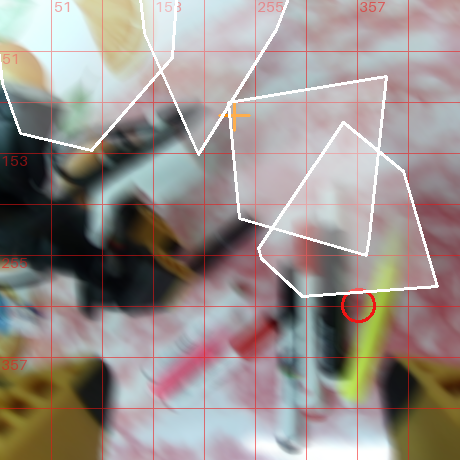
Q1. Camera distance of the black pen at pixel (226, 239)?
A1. Roughly 0.276 m from the viewpoint.

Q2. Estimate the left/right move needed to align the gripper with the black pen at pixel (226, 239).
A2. Maybe 0.020 m to the left.

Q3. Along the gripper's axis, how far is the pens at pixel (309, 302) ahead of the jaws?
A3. 0.108 m from the fingertips.

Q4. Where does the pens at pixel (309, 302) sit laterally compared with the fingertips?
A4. Maybe 0.041 m to the right.

